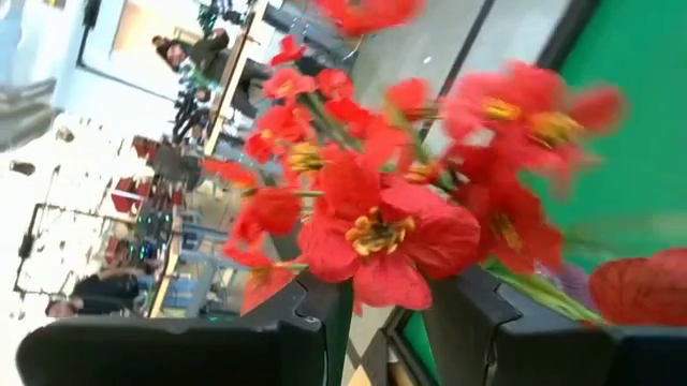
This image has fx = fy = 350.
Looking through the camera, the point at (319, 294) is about 7 centimetres away.
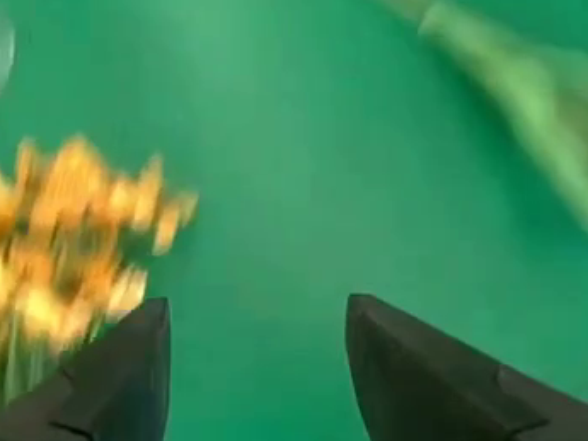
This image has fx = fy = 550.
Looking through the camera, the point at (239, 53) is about 24 centimetres away.
